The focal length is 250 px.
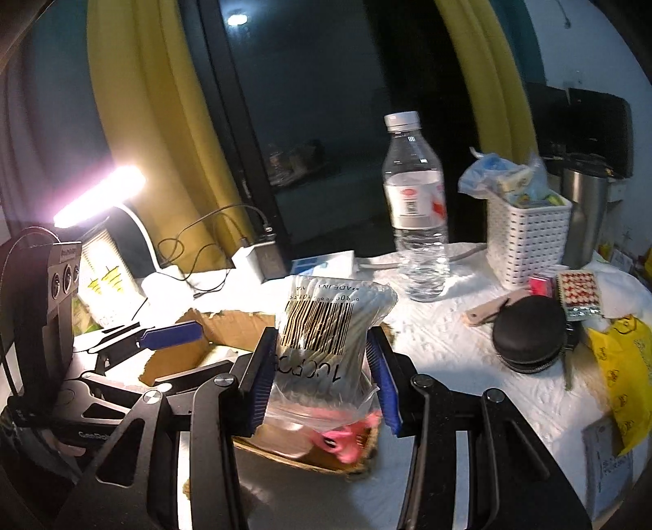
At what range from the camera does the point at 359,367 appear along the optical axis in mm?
105

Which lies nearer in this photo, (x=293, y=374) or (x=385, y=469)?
(x=293, y=374)

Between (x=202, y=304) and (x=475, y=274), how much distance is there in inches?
18.28

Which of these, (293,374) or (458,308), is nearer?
(293,374)

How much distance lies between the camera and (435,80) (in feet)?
1.908

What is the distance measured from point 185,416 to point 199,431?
16mm

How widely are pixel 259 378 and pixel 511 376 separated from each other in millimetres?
232

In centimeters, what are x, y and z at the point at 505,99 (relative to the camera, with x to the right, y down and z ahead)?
(57.9, -52.9, 49.8)

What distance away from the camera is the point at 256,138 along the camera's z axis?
2.200 ft

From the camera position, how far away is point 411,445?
0.159 metres

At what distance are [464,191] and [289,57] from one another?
63.1cm

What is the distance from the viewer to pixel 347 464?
0.148 m

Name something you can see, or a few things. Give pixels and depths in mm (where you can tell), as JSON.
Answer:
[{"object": "lamp", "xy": [102, 196]}, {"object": "pink toy", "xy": [342, 440], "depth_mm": 152}, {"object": "yellow bag", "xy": [624, 375]}, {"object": "white basket", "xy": [530, 241], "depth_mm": 219}, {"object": "water bottle", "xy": [418, 204]}, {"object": "black round case", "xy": [530, 334], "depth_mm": 161}]

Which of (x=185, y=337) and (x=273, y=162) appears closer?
(x=185, y=337)

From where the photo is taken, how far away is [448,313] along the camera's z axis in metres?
0.272

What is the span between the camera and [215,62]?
513 mm

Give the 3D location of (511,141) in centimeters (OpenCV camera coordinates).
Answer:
(61.2, -40.4, 56.6)

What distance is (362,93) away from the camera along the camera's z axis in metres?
0.622
